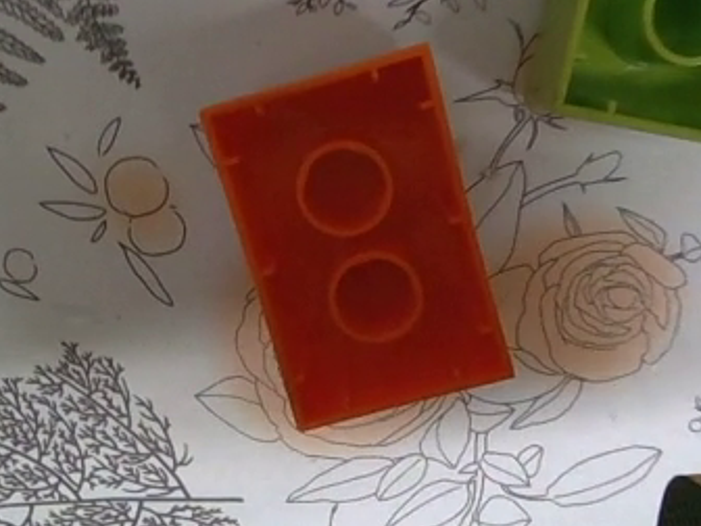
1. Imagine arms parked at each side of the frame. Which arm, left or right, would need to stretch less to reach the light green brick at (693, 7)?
right
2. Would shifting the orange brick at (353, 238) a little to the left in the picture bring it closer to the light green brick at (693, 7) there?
no
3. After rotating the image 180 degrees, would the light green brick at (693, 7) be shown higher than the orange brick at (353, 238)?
no
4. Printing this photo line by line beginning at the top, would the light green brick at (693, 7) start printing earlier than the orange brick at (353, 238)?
yes
